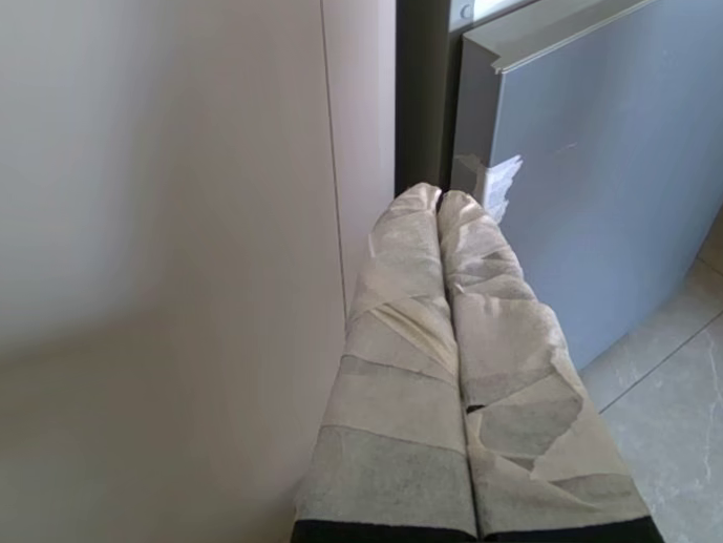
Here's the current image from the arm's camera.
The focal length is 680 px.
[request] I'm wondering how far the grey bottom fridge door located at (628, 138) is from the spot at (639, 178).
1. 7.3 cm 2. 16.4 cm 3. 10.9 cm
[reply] 3. 10.9 cm
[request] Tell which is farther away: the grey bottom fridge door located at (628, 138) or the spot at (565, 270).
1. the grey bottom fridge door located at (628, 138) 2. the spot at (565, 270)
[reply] 2. the spot at (565, 270)
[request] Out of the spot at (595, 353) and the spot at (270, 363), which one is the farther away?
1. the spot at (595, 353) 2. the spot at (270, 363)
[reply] 1. the spot at (595, 353)
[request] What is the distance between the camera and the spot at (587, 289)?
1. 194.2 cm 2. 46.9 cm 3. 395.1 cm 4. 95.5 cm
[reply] 4. 95.5 cm
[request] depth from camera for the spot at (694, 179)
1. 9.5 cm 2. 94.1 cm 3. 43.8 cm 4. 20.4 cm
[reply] 2. 94.1 cm
